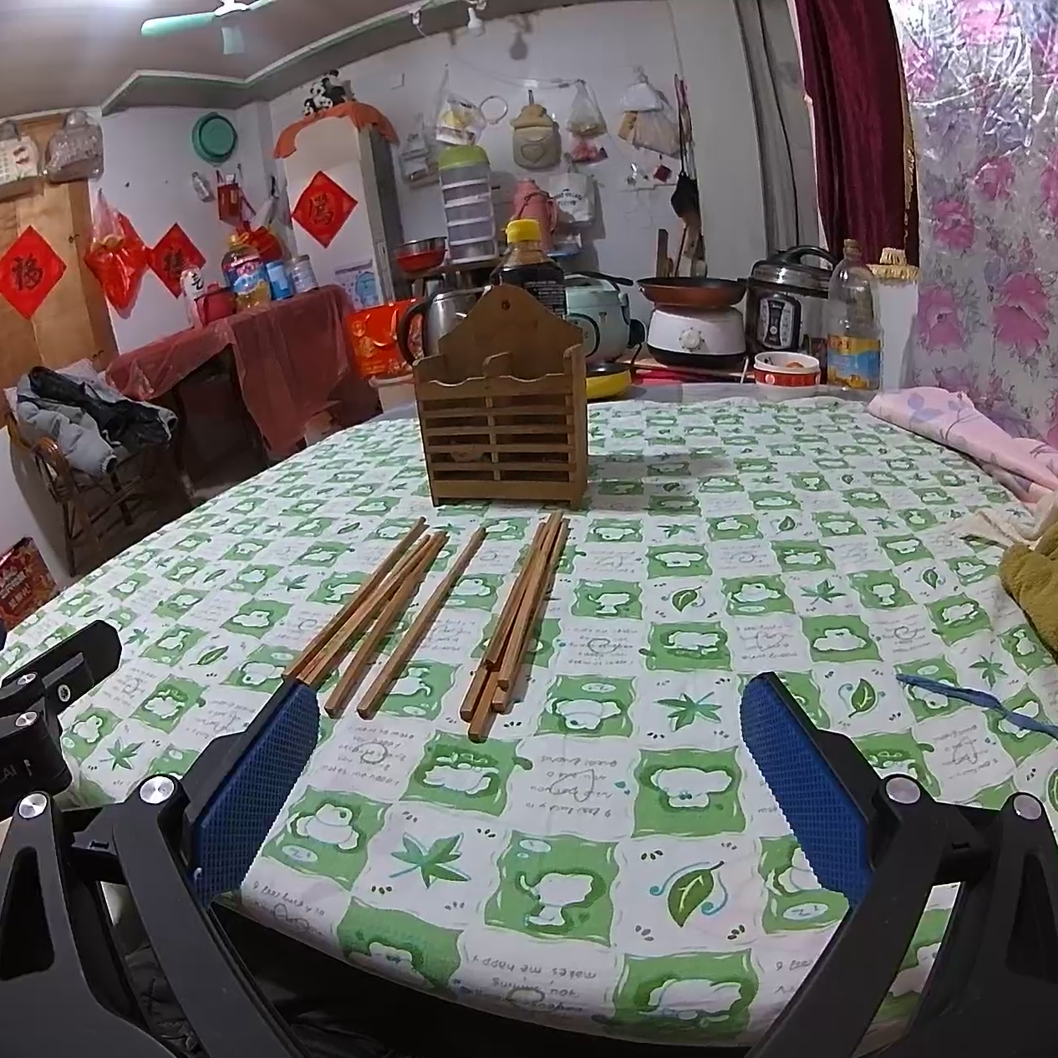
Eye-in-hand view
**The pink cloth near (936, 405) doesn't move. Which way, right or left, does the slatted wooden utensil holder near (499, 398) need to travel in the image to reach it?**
Right

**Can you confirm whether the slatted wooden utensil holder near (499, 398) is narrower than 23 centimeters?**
Yes

